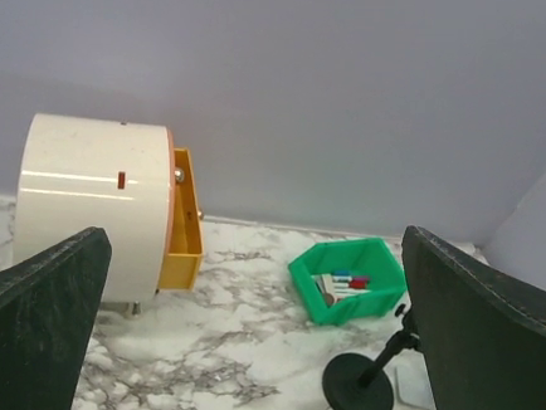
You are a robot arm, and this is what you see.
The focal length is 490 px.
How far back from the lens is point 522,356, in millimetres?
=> 79 mm
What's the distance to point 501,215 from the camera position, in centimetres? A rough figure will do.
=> 109 cm
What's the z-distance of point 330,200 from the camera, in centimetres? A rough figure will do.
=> 96 cm
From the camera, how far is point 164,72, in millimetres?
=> 712 mm
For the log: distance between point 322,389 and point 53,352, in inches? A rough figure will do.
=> 27 in
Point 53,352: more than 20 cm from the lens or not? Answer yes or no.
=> no
